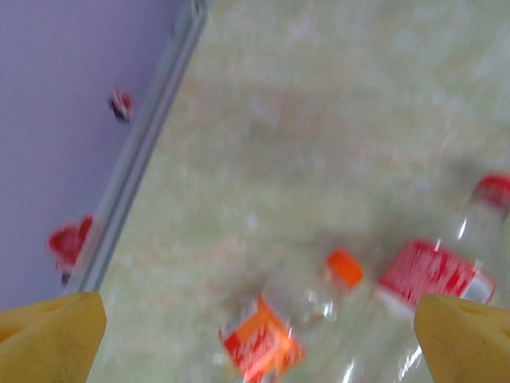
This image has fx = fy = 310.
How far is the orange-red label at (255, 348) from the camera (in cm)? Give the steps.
True size ≈ 4.1 cm
Opposite edges: (235, 366), (283, 325)
Apparent size = √((283 − 235)² + (366 − 325)²) = 63 px
Depth = focal length × true size / apparent size = 310 × 4.1 / 63 = 20.2 cm
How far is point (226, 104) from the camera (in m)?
0.352
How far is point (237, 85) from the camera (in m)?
0.358
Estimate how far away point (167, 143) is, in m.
0.349
